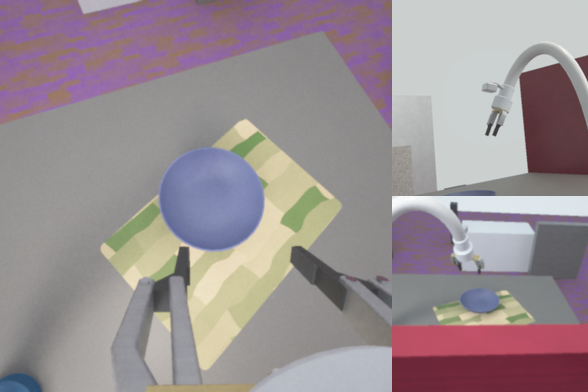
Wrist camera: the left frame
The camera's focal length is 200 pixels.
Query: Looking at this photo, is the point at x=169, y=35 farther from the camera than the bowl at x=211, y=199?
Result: yes
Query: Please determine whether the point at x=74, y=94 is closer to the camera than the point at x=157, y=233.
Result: no
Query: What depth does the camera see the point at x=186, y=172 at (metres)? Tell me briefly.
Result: 0.370 m, roughly.
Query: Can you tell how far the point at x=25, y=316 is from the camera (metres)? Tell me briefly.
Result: It's roughly 0.305 m from the lens.
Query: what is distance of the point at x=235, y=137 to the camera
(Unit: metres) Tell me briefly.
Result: 0.415 m or so.
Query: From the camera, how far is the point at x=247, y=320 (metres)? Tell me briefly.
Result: It's roughly 0.336 m from the lens.
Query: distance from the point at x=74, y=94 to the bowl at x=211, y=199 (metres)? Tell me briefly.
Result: Around 1.365 m, point to point.
